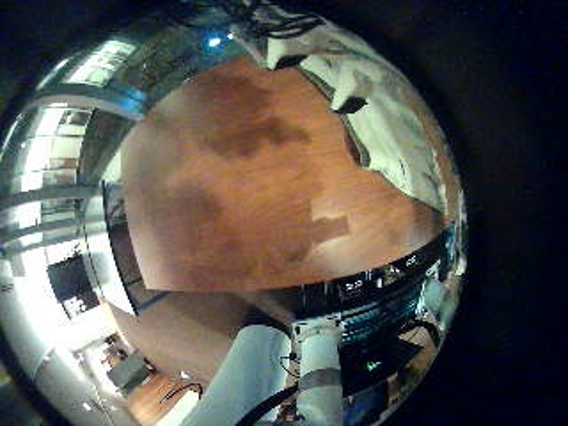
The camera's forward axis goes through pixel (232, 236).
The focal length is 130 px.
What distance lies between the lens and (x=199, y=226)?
11.28 inches

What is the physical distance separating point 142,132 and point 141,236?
373 millimetres

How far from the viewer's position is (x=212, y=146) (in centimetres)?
24.5

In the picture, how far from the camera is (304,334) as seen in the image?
0.860 feet

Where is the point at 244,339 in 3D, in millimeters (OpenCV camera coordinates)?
(102, 806, 865)

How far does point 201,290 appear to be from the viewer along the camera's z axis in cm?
31.5

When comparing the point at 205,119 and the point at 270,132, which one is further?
the point at 205,119

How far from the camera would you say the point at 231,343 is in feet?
4.13

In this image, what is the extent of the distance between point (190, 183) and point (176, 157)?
0.09 m

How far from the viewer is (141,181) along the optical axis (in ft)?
1.16

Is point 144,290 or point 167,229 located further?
point 144,290

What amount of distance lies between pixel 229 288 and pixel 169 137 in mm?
416

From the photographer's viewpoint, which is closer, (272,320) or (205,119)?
(205,119)

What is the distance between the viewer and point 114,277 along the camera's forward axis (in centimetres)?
61.2

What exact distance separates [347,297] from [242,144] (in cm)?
46.0

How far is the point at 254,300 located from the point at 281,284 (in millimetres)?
963

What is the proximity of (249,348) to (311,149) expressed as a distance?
3.622 feet

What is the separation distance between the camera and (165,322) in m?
1.69

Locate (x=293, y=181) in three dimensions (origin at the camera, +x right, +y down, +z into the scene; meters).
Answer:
(0.105, -0.091, 0.200)

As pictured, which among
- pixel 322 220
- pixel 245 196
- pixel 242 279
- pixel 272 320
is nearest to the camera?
pixel 322 220

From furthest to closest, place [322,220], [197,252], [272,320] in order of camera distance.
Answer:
[272,320] > [197,252] > [322,220]

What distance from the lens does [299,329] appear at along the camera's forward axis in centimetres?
27.0

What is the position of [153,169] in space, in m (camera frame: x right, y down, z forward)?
(-0.222, -0.192, 0.323)
